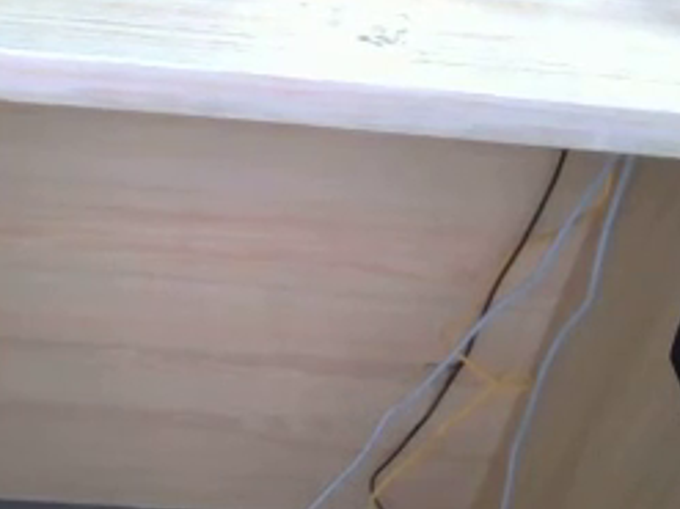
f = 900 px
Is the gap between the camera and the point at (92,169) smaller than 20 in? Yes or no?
No.
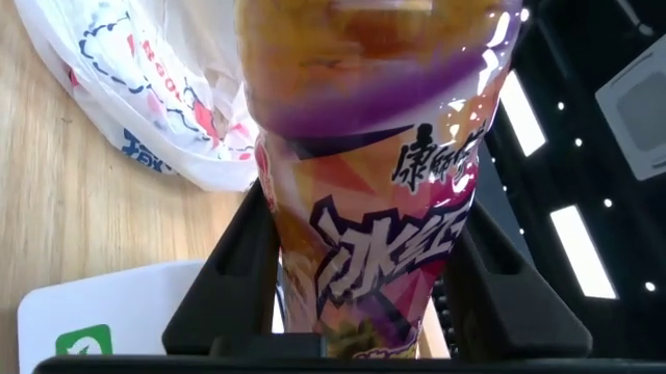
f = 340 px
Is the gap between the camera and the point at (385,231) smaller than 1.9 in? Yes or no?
No.
